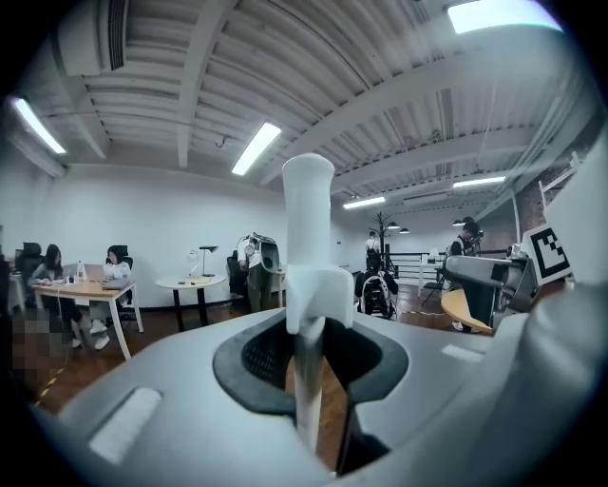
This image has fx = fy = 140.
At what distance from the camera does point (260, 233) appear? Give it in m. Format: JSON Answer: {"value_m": 3.116}
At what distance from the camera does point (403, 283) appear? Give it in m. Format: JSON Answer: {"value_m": 3.862}
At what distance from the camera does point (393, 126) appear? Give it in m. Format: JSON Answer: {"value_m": 1.581}
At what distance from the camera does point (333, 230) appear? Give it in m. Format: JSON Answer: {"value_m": 4.837}
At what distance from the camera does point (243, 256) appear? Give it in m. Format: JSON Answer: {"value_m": 1.898}
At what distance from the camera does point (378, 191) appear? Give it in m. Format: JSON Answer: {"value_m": 4.145}
